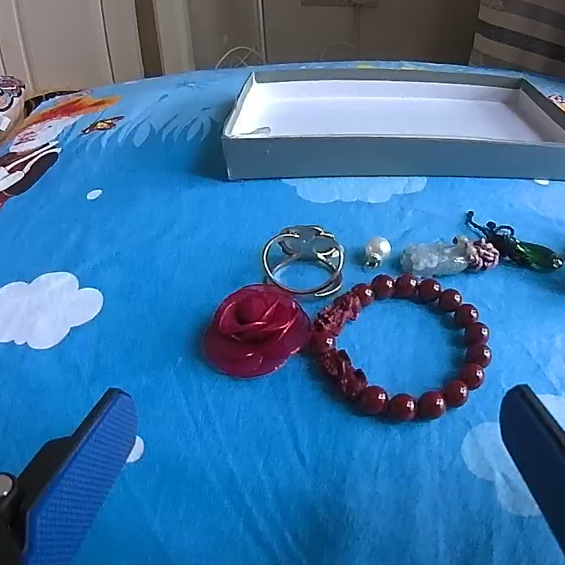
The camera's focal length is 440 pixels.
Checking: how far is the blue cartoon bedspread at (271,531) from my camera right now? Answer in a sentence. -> The distance from the camera to the blue cartoon bedspread at (271,531) is 13.5 cm.
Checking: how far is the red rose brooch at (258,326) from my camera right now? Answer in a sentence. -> The distance from the camera to the red rose brooch at (258,326) is 18.0 cm.
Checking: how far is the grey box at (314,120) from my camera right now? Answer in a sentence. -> The distance from the camera to the grey box at (314,120) is 37.7 cm.
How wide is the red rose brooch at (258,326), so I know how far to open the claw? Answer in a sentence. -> For the red rose brooch at (258,326), the width is 4.6 cm.
